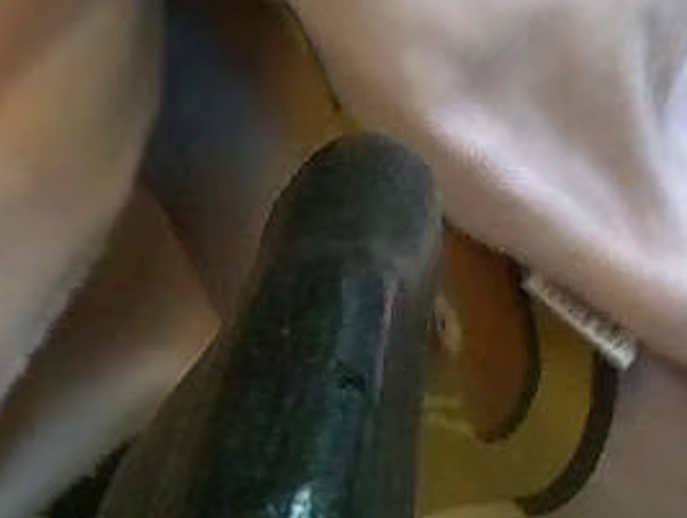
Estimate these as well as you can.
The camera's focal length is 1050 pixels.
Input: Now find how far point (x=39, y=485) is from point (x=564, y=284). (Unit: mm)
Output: 79 millimeters
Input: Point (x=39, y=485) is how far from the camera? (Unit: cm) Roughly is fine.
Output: 16 centimeters
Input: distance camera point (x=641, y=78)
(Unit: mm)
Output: 165 millimeters
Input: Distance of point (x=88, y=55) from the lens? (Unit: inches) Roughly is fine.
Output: 6 inches
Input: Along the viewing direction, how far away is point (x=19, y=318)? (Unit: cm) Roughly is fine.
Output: 15 centimeters
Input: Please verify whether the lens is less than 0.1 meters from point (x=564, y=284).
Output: no
